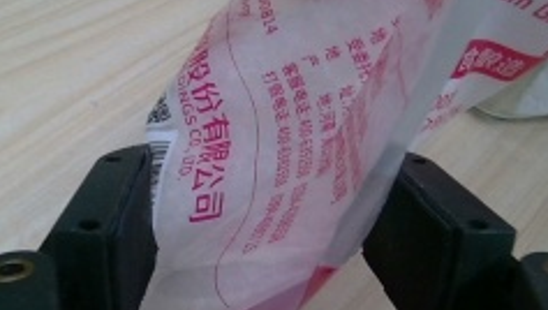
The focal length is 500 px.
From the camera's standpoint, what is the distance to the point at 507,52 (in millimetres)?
107

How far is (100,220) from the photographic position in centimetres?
7.4

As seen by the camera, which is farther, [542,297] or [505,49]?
[505,49]

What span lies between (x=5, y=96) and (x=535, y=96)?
0.207m

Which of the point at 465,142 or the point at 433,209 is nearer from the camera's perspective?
the point at 433,209

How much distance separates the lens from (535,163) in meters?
0.211

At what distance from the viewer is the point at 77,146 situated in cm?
17.1

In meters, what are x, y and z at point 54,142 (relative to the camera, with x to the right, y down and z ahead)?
(-0.077, -0.004, 0.170)

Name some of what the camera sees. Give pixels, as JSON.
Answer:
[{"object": "plastic bag", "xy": [317, 116]}]

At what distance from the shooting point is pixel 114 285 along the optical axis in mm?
72

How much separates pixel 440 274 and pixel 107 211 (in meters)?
0.051

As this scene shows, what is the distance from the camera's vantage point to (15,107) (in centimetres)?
17.5

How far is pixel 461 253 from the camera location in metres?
0.073

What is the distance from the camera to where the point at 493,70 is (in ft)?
0.357

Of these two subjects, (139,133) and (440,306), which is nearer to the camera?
(440,306)

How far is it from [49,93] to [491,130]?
0.177 meters

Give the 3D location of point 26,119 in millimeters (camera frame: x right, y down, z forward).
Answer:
(-89, -13, 173)

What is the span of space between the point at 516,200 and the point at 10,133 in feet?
0.613
